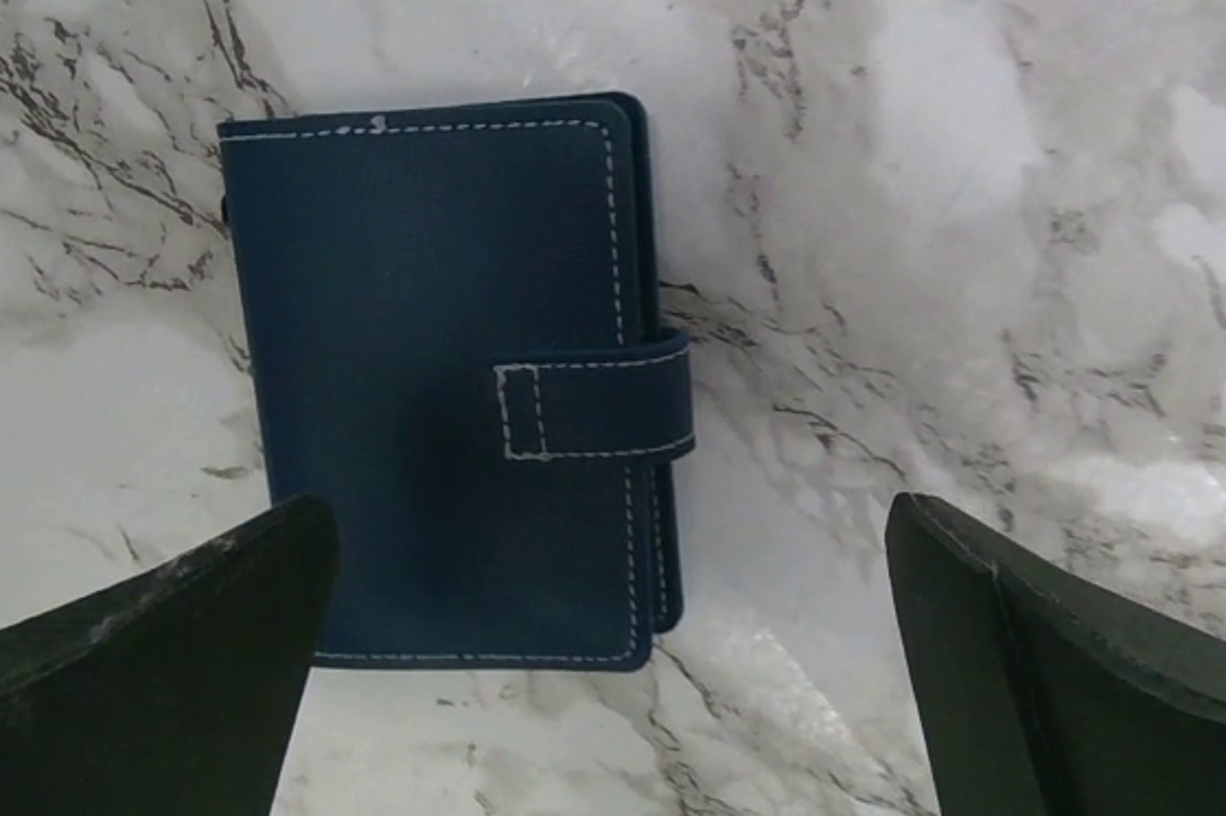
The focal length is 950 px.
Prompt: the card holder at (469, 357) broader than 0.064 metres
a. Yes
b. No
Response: a

